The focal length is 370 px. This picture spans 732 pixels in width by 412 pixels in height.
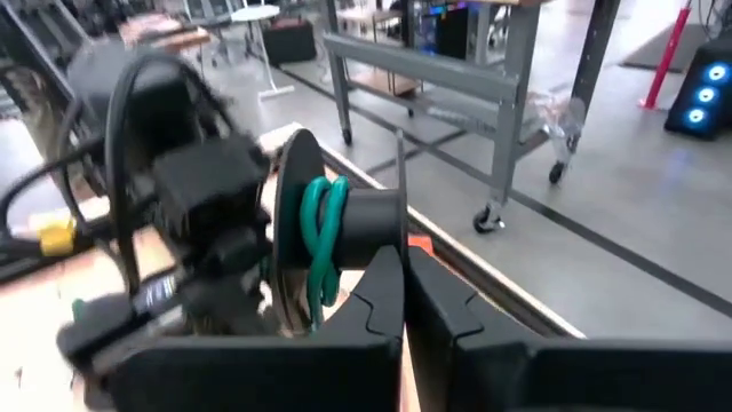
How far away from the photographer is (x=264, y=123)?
2903mm

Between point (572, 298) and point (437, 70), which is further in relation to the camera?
point (437, 70)

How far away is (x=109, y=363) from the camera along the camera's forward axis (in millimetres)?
186

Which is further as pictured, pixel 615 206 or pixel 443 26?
pixel 443 26

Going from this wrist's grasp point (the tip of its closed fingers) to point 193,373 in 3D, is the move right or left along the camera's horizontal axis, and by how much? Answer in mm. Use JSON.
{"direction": "left", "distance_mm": 26}

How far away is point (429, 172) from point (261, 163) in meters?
1.967

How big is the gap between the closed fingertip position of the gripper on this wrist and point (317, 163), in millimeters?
59

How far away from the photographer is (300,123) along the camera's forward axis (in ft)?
9.302

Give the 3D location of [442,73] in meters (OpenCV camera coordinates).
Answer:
(0.317, -0.525, 1.510)

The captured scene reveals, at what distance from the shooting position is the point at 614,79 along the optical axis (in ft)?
9.452

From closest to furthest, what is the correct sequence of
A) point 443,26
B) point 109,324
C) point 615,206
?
point 109,324, point 615,206, point 443,26

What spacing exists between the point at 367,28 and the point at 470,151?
92.4 centimetres

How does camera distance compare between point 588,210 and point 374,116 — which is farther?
point 374,116

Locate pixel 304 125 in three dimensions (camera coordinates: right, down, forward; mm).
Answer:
(-447, -581, 2790)

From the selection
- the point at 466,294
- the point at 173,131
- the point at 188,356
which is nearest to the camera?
the point at 188,356

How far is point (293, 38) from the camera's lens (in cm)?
392.3

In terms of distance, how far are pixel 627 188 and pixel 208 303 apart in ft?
7.044

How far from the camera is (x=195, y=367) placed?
0.034 metres

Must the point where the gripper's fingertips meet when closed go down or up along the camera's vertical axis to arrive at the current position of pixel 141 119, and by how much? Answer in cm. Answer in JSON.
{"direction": "up", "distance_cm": 6.6}

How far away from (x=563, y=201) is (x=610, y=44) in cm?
264.0

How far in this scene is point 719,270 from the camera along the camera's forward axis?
4.561ft

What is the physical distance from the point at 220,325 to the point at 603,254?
1.691 metres

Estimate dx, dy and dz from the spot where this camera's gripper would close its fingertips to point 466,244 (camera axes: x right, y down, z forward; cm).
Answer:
(43.9, 16.5, 153.0)

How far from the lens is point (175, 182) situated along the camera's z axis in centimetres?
18.5

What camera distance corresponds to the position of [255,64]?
4169 millimetres

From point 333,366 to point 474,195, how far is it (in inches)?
77.03

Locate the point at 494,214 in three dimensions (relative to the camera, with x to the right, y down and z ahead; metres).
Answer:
(0.565, 0.051, 1.606)
